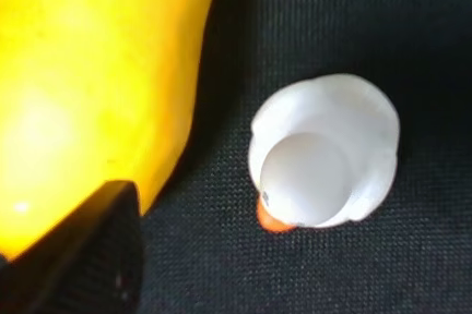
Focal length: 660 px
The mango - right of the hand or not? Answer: No.
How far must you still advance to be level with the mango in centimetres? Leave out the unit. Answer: 5.5
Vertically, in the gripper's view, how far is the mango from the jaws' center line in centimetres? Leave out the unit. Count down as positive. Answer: -1.6
